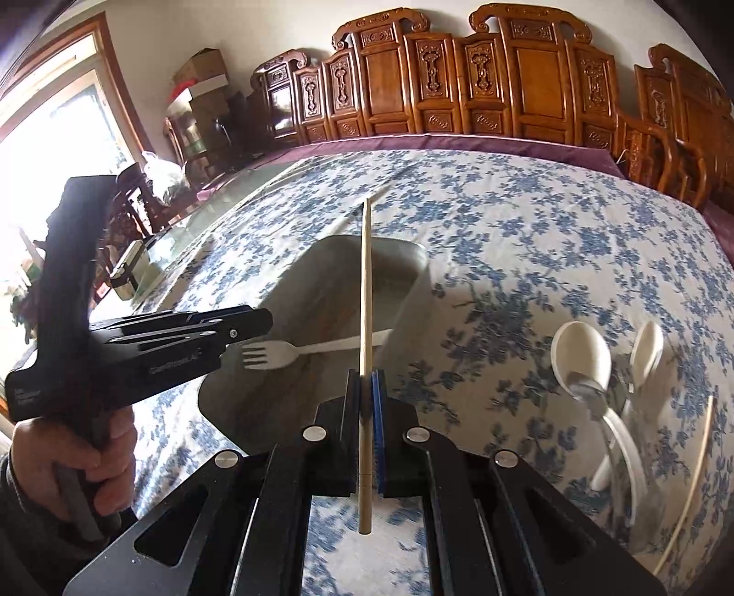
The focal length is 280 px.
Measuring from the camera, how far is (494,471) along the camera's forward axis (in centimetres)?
6.1

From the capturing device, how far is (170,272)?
47.4cm

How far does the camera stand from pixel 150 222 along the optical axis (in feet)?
4.04

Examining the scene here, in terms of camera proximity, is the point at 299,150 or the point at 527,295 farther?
the point at 299,150

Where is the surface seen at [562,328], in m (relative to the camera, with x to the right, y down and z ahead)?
(0.150, 0.014, 0.177)

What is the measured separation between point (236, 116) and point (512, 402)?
6.958 feet

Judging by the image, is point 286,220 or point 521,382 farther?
point 286,220

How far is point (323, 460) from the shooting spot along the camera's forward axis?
7.1 centimetres

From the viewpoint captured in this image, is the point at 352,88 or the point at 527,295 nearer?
the point at 527,295

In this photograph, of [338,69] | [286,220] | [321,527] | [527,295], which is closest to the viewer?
[321,527]

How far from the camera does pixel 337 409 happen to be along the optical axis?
9.3cm

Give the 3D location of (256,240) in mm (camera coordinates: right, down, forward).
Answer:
(-185, -118, 444)

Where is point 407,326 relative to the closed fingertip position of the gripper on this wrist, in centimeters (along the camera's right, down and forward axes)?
(2.9, -2.4, 7.6)

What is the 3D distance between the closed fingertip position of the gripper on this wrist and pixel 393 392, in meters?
0.09

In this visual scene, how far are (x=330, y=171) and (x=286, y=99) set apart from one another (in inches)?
49.78

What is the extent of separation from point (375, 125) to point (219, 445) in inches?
56.06

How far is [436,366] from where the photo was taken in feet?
0.71

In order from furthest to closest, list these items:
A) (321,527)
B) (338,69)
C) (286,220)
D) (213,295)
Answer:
(338,69)
(286,220)
(213,295)
(321,527)

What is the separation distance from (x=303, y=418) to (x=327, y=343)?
0.242 feet

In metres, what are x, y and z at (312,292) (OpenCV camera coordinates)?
(-0.055, -0.018, 0.287)

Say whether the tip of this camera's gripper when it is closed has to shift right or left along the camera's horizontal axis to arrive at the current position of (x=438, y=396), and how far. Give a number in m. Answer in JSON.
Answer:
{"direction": "right", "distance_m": 0.054}

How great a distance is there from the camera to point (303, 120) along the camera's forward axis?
1.36 meters

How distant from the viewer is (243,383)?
226 mm

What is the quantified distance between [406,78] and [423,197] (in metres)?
1.03

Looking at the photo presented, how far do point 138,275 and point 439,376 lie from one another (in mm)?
683

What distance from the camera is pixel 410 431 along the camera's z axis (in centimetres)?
7.9

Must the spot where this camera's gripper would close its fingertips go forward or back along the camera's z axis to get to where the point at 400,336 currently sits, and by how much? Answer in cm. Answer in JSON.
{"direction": "forward", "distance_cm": 6.9}
